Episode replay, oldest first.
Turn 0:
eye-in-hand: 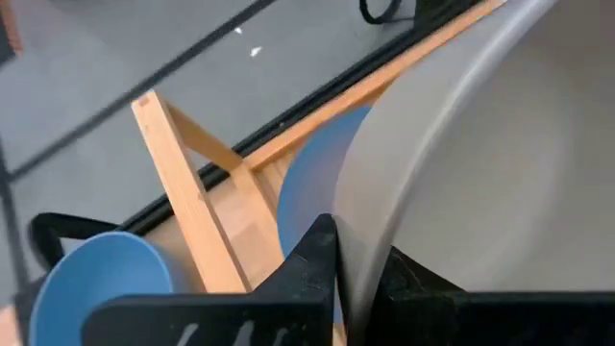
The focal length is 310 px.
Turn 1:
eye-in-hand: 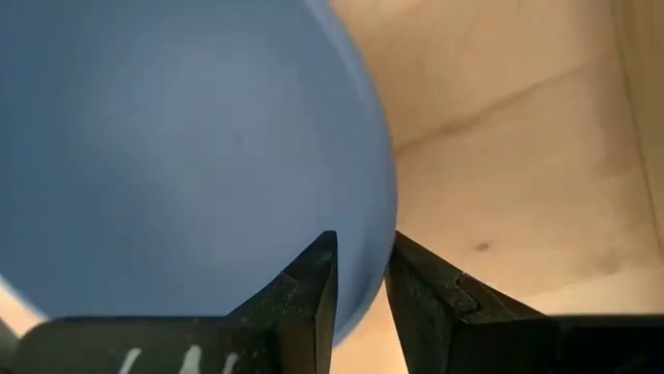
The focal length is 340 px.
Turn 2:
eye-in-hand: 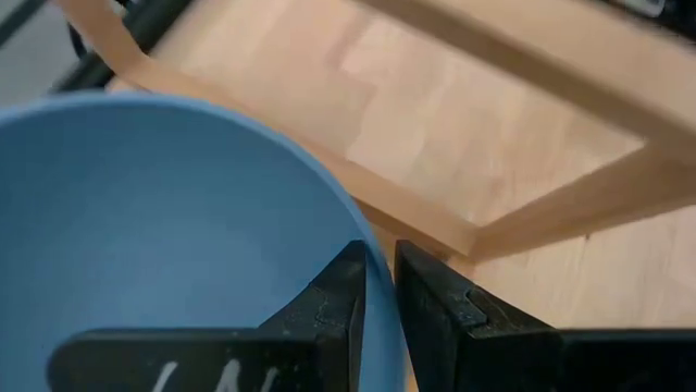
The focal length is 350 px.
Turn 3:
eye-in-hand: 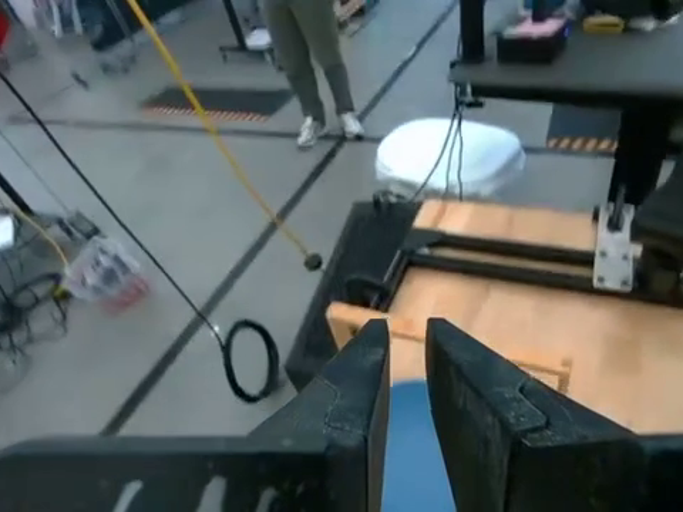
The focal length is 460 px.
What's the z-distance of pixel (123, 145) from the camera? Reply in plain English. Its depth is about 11.0 ft.
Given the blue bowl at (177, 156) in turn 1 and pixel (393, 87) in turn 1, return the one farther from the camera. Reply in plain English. The blue bowl at (177, 156) in turn 1, by depth.
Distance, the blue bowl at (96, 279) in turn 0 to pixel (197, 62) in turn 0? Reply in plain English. approx 4.6 ft
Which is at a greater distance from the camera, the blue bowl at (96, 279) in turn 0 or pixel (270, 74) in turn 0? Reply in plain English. My answer is pixel (270, 74) in turn 0.
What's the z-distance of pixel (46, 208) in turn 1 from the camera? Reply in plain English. Looks like 0.5 ft.
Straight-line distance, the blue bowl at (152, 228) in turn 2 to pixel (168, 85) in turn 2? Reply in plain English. Just about 0.4 ft.
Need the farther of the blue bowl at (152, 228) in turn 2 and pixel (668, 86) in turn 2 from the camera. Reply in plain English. That's the blue bowl at (152, 228) in turn 2.
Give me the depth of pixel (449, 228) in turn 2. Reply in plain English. Depth: 0.7 ft.
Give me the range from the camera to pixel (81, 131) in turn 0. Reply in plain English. It's 5.1 ft away.
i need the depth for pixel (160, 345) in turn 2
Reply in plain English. Approximately 0.1 ft.
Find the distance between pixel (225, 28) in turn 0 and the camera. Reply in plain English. Maybe 5.0 ft.
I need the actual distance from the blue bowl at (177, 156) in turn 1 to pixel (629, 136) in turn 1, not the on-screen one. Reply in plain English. Best guess: 0.6 ft.
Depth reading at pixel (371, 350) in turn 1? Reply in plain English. That's 0.6 ft.
